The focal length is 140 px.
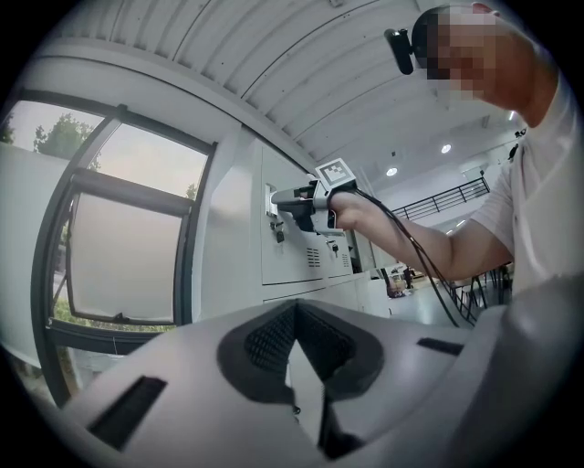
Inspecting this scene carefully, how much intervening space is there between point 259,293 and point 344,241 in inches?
22.48

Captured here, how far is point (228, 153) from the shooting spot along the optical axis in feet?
2.679

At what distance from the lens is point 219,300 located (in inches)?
13.56

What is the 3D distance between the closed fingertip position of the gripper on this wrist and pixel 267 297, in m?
0.192

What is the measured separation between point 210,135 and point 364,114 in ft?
5.150

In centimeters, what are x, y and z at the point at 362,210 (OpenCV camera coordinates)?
(13.3, -4.2, 24.5)

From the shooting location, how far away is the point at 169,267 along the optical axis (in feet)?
2.336

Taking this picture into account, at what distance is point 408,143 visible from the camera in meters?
1.224

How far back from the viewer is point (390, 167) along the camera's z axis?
469.8 cm

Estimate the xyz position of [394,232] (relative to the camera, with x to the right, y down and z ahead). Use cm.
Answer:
(18.7, 0.0, 22.1)

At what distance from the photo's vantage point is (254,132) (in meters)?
1.123

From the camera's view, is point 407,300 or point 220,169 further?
point 407,300

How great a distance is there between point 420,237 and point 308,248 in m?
0.304

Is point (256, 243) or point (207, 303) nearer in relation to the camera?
point (256, 243)

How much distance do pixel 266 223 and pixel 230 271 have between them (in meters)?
0.152

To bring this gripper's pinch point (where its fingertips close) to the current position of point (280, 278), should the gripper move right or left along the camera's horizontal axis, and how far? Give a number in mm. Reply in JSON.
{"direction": "left", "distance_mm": 38}

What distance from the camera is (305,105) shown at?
3.484ft

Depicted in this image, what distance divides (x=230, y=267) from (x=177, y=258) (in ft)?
2.202

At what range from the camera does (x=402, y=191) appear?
5.462 metres

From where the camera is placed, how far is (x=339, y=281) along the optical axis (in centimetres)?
54.6

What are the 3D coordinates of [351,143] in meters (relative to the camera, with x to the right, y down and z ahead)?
(0.736, -1.129, 1.481)

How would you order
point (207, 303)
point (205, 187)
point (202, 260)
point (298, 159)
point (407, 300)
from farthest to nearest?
point (407, 300), point (298, 159), point (205, 187), point (202, 260), point (207, 303)

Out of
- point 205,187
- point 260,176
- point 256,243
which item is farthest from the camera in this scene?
point 205,187

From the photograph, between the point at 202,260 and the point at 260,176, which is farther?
the point at 202,260

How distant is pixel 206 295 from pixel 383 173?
22.370 feet

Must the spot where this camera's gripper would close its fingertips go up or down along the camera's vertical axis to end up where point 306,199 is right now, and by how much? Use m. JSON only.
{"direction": "up", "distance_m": 0.125}

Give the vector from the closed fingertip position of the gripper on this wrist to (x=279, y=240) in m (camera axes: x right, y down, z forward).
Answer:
(-0.042, -0.033, 0.234)
